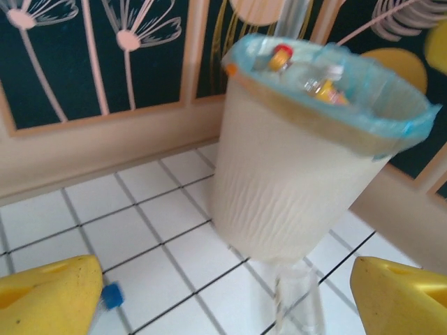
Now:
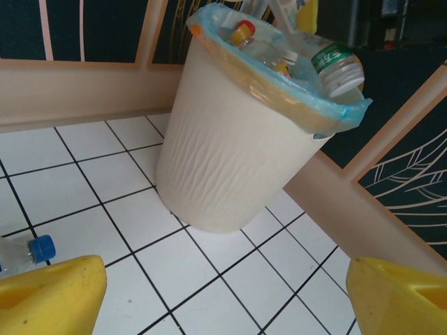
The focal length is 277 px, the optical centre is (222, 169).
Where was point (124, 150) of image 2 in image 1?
[178, 186]
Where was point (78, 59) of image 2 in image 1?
[129, 109]
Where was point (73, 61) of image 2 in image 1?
[125, 111]
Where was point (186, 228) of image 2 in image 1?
[246, 262]
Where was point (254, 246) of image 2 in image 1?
[322, 276]
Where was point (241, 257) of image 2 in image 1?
[308, 289]
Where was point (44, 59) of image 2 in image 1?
[100, 114]
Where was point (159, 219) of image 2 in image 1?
[218, 255]
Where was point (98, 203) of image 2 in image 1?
[159, 243]
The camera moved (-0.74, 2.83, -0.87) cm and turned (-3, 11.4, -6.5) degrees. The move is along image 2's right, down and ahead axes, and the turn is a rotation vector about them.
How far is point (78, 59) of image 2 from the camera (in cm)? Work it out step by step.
Match in image 1: (129, 109)
Lens distortion: small
With the camera's turn undone = (129, 109) rotated by (3, -11.4, 6.5) degrees = (70, 73)
Disparity in y = 73 − 59 = 14 px
Pixels from centre = 73 − 169 = -96 px
Depth = (focal length × move down − pixels from centre × move ahead) / disparity = (277 × 2.83 − (-96) × (-0.87)) / 14 = (783.91 − 83.52) / 14 = 700.39 / 14 = 50.0 cm
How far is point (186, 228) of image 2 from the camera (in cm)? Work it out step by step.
Match in image 1: (246, 262)
Lens distortion: small
With the camera's turn undone = (246, 262) rotated by (3, -11.4, 6.5) degrees = (181, 246)
Disparity in y = 246 − 228 = 18 px
Pixels from centre = 246 − 169 = 77 px
Depth = (focal length × move down − pixels from centre × move ahead) / disparity = (277 × 2.83 − 77 × (-0.87)) / 18 = (783.91 − (-66.99)) / 18 = 850.9 / 18 = 47.3 cm
